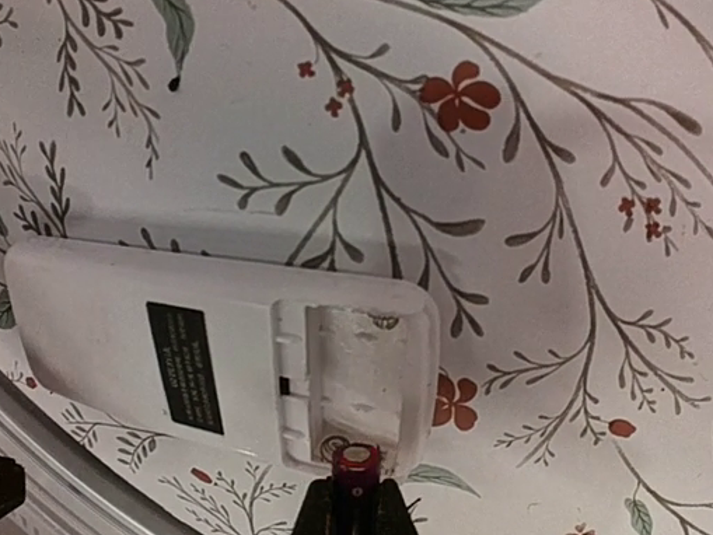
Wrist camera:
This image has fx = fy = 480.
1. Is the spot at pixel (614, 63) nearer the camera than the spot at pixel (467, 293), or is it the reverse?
spot at pixel (614, 63)
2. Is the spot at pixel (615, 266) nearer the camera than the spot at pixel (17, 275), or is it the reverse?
spot at pixel (615, 266)
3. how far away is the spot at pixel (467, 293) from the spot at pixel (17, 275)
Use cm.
12.9
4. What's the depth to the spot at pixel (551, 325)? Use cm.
10.4
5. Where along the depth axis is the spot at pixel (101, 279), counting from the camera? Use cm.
11.0
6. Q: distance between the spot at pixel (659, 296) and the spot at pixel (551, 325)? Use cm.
2.7
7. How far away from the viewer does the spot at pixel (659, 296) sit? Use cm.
9.5
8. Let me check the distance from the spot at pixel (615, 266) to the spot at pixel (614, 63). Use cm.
4.4
